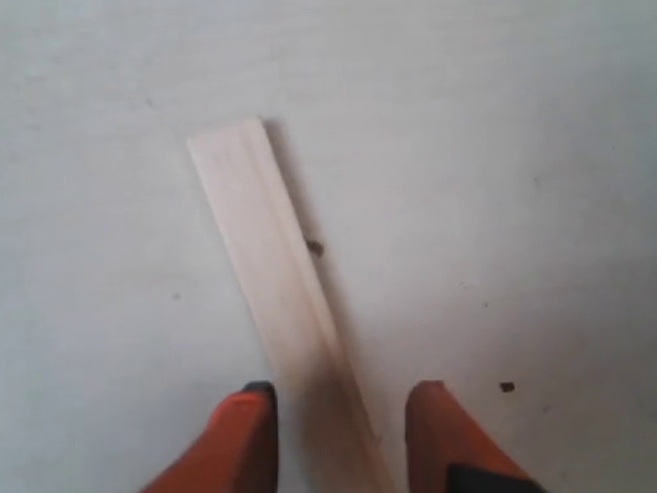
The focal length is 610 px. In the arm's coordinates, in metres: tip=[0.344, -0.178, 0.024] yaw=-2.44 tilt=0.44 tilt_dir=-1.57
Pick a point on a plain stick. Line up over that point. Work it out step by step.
Plain stick: at (298, 340)
Going straight down, the gripper lands at: (311, 391)
Error right in the image ≈ -0.002 m
Error up in the image ≈ 0.011 m
Image right, in the arm's axes = (cos(yaw), sin(yaw)) = (cos(-2.44), sin(-2.44)) = (-0.764, -0.645)
Image up, in the arm's axes = (-sin(yaw), cos(yaw)) = (0.645, -0.764)
Move = error right × image right + error up × image up = -0.002 × (-0.764, -0.645) + 0.011 × (0.645, -0.764) = (0.009, -0.007) m
Goal = tip + move = (0.344, -0.178) + (0.009, -0.007) = (0.353, -0.185) m
Length of the move = √(0.009² + (-0.007)²) = 0.011 m
Lined up before the move (within 0.02 m)? 0.011 < 0.02, so yes
